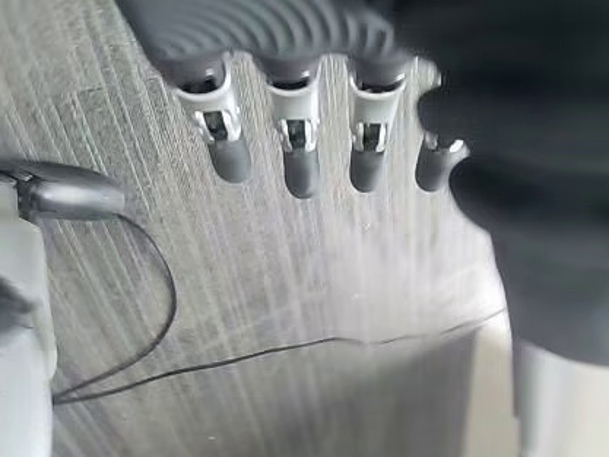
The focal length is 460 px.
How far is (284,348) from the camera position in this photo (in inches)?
39.28

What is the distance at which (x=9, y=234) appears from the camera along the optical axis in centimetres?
45.7

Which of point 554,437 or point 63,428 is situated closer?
point 554,437

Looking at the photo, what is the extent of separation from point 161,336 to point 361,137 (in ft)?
2.478

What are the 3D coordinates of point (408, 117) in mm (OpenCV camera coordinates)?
(212, -226, 932)

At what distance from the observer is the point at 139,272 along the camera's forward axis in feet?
2.527

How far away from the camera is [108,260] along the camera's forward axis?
73.8 cm

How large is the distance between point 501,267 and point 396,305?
112.4 centimetres

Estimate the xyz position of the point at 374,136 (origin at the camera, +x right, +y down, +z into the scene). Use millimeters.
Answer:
(25, -33, 165)

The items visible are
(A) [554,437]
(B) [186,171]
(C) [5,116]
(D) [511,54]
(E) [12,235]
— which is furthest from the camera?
(B) [186,171]

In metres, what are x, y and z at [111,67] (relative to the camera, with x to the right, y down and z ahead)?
(-0.240, -0.201, 0.645)

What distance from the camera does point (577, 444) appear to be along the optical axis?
7.1cm

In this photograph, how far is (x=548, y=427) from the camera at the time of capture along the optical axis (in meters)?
0.073

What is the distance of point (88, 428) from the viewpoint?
0.831 meters

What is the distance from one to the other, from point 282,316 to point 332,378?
0.956 feet

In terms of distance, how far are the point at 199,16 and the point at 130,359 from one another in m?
0.834

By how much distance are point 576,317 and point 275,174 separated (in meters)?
0.779

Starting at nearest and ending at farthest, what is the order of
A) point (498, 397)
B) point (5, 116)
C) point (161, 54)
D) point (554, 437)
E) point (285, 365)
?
point (554, 437)
point (161, 54)
point (5, 116)
point (285, 365)
point (498, 397)

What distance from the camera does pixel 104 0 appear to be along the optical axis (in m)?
0.617

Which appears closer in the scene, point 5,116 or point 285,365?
point 5,116

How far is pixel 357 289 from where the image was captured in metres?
1.048

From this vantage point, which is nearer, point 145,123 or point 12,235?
point 12,235

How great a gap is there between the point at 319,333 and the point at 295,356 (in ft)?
0.247
